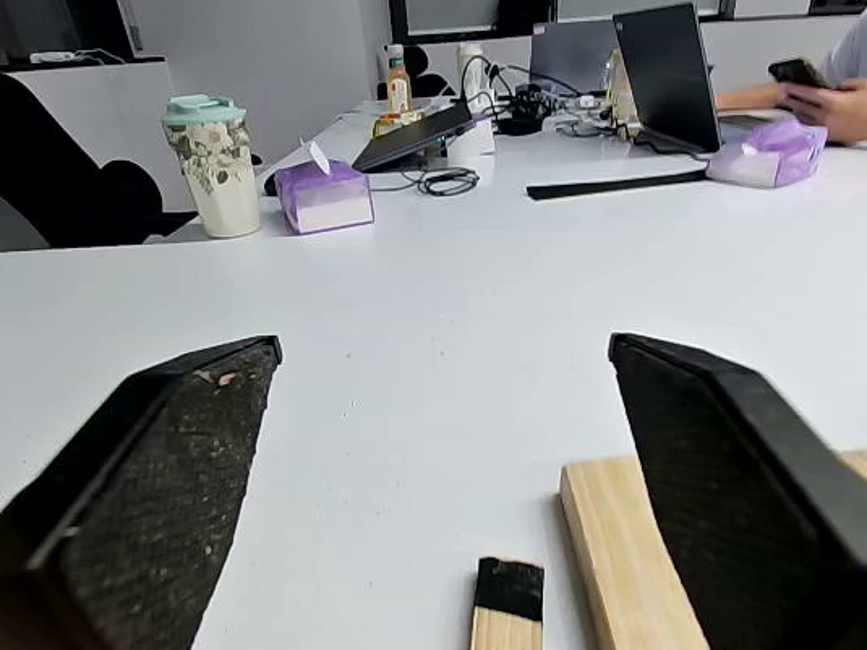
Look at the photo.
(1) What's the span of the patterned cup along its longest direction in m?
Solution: It measures roughly 0.146 m.
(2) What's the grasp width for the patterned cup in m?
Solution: That'd be about 0.072 m.
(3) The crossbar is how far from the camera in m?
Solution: About 0.179 m from the camera.
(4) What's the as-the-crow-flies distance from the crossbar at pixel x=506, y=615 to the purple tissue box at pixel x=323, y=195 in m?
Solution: Around 0.466 m.
